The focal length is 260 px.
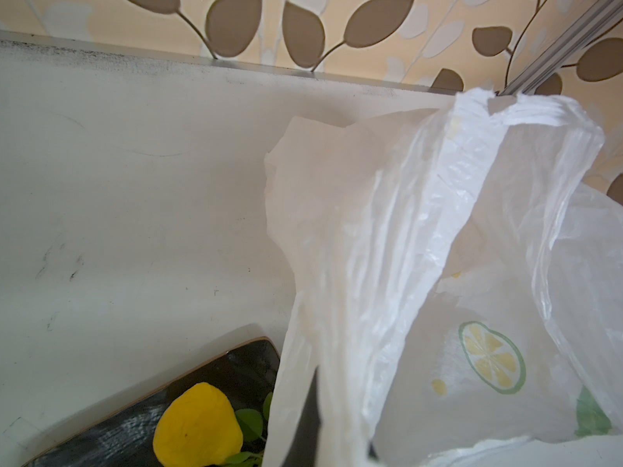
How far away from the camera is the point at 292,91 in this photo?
420 mm

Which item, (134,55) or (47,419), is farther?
(134,55)

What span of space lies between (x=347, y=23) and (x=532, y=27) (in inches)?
14.82

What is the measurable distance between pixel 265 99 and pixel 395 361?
399mm

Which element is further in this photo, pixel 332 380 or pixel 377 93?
pixel 377 93

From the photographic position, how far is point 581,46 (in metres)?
0.482

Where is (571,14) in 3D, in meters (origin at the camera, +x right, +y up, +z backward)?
(0.496, 0.390, -0.452)

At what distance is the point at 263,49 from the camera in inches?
16.58

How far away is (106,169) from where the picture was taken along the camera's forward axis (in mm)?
311

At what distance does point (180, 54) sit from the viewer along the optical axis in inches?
15.86

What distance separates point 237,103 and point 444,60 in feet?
1.357

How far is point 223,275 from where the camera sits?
302mm

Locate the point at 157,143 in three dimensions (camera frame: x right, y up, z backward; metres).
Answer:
(-0.186, 0.103, -0.336)

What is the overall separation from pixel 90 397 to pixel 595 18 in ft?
3.000

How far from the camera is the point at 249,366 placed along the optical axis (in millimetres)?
261

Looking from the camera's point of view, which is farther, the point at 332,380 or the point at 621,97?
the point at 621,97

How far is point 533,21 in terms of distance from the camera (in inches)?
17.84

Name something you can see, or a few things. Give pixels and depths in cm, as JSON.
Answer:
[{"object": "yellow fruit", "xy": [197, 424], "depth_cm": 20.7}]
